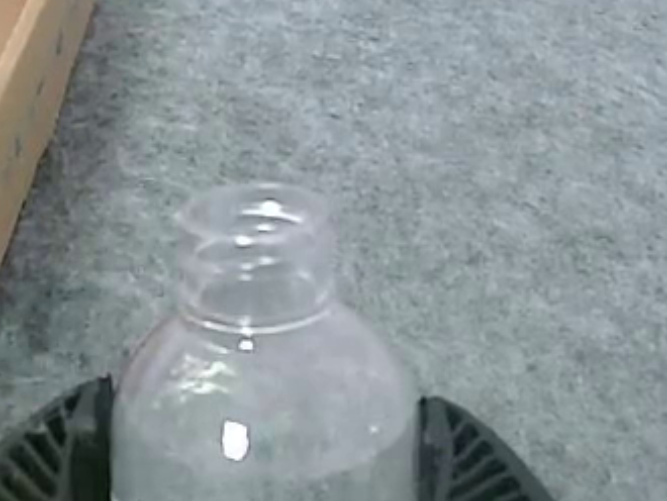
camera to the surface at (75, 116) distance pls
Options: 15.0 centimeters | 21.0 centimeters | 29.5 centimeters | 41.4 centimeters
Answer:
29.5 centimeters
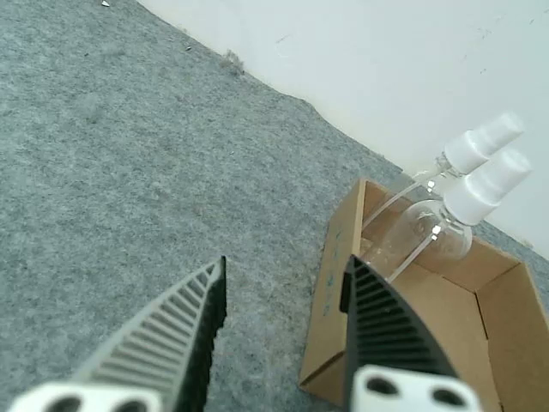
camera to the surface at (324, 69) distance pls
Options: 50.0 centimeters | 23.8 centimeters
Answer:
50.0 centimeters
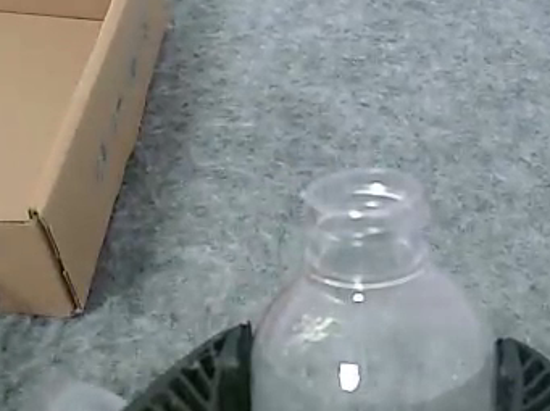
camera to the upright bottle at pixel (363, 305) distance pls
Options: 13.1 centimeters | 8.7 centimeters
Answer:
13.1 centimeters
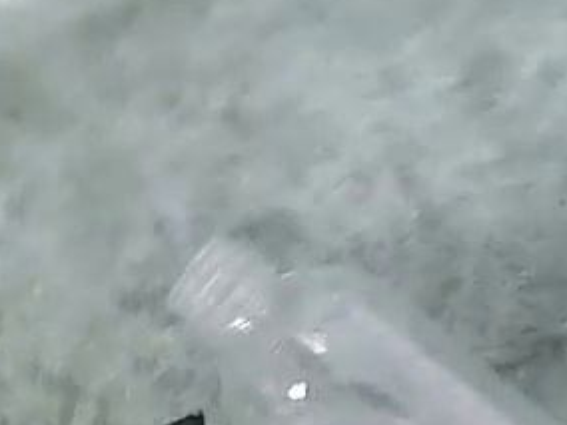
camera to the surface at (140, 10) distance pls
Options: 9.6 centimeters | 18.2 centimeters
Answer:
18.2 centimeters
